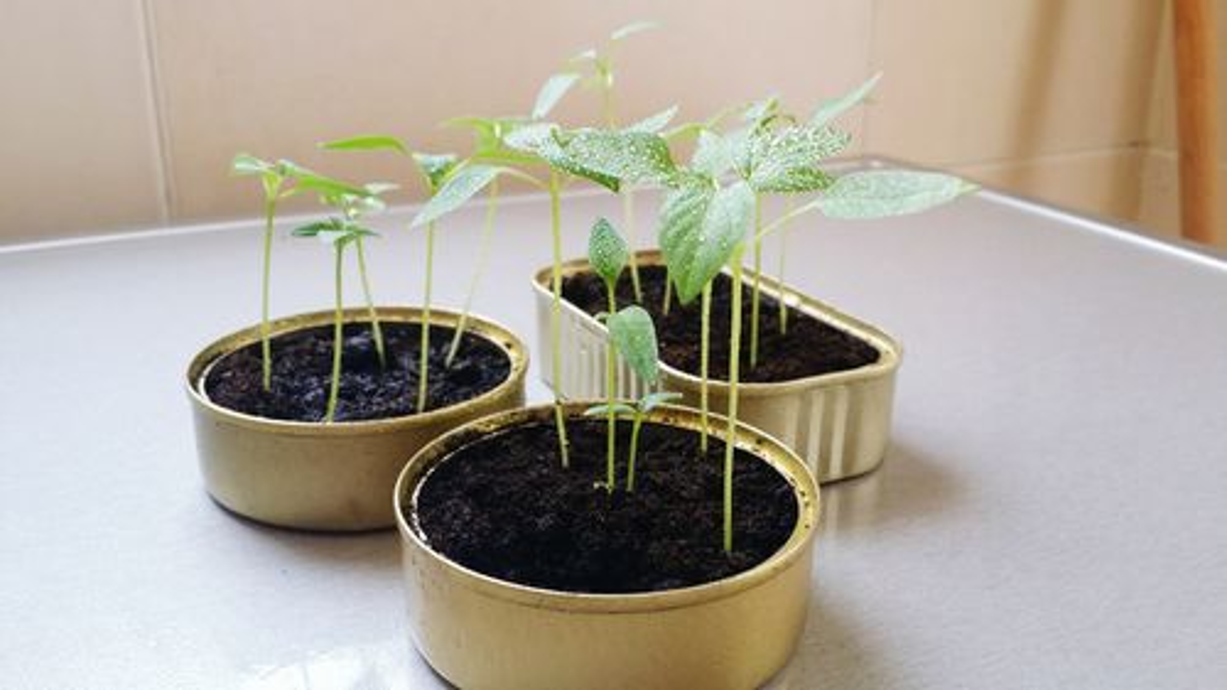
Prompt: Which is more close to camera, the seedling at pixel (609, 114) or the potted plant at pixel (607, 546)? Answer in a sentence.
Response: For the seedling at pixel (609, 114) versus the potted plant at pixel (607, 546), closer to the camera is the potted plant.

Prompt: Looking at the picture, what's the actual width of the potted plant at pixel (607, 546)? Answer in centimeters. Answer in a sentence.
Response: A grasp on the potted plant at pixel (607, 546) requires a jaw opening of about 8.2 cm.

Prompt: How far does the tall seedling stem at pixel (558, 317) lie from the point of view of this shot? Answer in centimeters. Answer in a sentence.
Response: The camera is separated from the tall seedling stem at pixel (558, 317) by 41.9 cm.

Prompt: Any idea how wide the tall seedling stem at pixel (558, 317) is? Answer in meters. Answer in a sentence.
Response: The estimated width of the tall seedling stem at pixel (558, 317) is 0.002 m.

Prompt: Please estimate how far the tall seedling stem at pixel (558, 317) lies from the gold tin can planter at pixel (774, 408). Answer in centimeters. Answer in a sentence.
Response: The distance separating the tall seedling stem at pixel (558, 317) and the gold tin can planter at pixel (774, 408) is roughly 6.0 cm.

